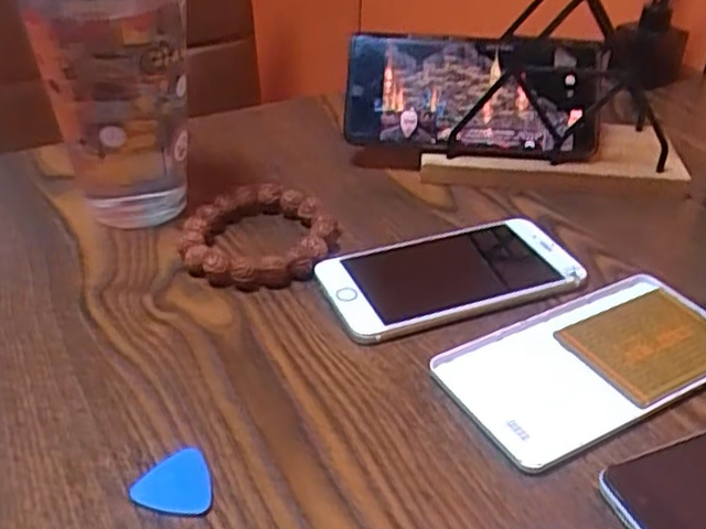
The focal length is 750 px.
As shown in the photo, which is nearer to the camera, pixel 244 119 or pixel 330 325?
pixel 330 325

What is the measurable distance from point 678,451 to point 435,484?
9.9cm

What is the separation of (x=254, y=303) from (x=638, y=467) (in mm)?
194

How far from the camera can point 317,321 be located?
372 millimetres

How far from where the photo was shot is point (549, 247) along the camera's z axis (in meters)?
0.416

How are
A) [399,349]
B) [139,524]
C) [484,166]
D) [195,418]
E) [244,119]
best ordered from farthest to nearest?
[244,119]
[484,166]
[399,349]
[195,418]
[139,524]

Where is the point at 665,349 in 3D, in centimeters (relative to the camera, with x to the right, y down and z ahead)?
(14.7, 4.0, 35.1)

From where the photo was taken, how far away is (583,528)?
0.275 m

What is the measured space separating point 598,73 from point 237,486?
345mm

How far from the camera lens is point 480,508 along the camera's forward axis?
0.282 m

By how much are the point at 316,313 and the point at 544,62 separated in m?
0.232

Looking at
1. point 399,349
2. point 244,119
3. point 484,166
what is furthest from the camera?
point 244,119

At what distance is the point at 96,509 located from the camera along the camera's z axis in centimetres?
27.8

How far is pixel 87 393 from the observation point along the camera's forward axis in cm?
32.7

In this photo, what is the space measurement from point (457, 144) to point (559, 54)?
0.088 meters

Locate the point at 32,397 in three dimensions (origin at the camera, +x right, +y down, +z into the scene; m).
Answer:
(-0.138, 0.057, 0.321)

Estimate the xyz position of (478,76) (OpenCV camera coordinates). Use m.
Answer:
(0.081, -0.122, 0.485)

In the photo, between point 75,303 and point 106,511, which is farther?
point 75,303

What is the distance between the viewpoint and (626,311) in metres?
0.378

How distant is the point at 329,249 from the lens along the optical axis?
0.415 meters

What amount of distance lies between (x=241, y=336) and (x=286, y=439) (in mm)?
69

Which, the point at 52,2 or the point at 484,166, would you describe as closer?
the point at 52,2

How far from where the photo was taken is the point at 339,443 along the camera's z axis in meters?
0.307
